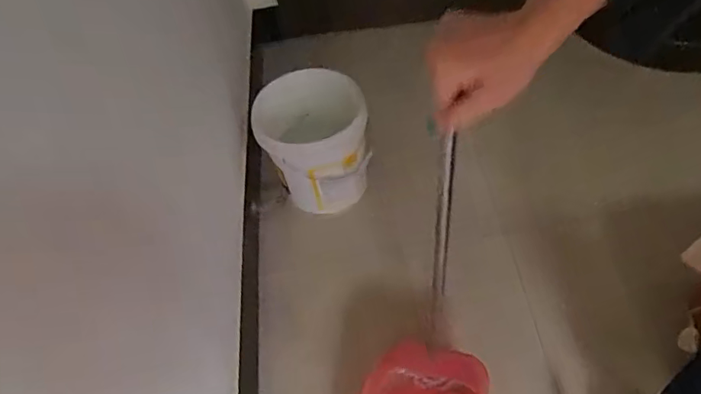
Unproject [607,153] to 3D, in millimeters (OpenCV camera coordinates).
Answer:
(502, -85, 990)

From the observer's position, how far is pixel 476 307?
40.82 inches

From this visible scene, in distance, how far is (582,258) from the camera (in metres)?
1.068

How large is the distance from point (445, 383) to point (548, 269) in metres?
0.319

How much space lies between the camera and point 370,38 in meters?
1.391

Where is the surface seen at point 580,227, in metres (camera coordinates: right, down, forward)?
(0.481, 0.064, 1.061)

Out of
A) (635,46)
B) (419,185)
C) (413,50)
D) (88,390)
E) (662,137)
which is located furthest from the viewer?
(419,185)

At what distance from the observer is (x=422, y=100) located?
60.61 inches

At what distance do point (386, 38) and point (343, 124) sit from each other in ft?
0.875

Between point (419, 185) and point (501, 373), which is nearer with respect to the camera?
point (501, 373)

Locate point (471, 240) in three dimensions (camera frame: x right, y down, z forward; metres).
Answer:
(0.245, 0.086, 1.038)

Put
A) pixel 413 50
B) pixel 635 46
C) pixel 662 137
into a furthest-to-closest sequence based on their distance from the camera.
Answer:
pixel 413 50
pixel 662 137
pixel 635 46

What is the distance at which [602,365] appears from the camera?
40.73 inches

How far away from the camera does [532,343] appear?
1044mm

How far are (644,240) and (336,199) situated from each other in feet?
2.330

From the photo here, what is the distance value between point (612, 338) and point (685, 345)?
13.7 cm

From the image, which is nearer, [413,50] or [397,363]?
[397,363]

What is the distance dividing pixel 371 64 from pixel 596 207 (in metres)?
0.719

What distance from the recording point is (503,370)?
1018mm

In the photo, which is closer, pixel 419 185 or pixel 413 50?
pixel 413 50

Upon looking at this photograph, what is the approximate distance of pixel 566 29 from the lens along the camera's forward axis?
1.210 feet

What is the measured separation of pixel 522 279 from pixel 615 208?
0.242 m

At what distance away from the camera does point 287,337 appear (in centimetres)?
113.2
